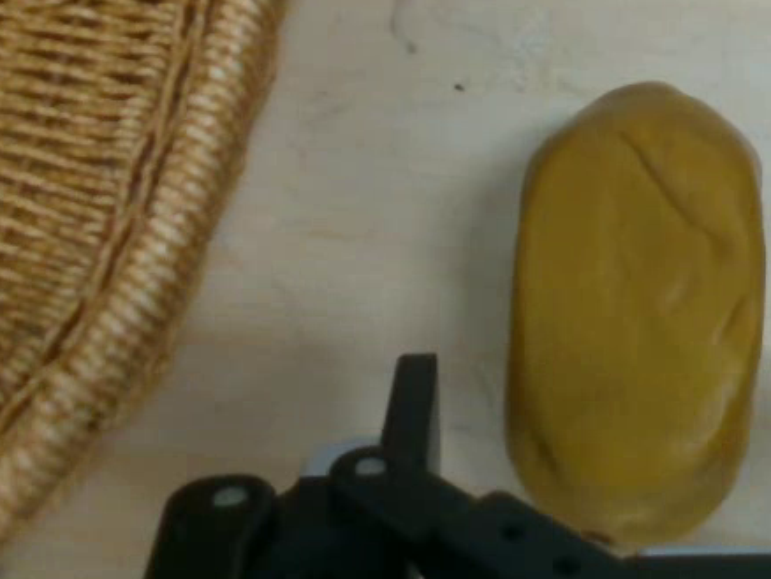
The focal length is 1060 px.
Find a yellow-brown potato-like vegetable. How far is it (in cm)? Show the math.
Location: (639, 287)
Edge pixels: (512, 307), (760, 324)
Apparent size = √((760 − 512)² + (324 − 307)²) = 249 px
Real size ≈ 4.5 cm
Depth = focal length × real size ÷ apparent size = 1060 × 4.5 ÷ 249 = 19.2 cm
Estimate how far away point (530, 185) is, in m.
0.206
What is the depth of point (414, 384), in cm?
16.6
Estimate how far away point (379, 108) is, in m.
0.263
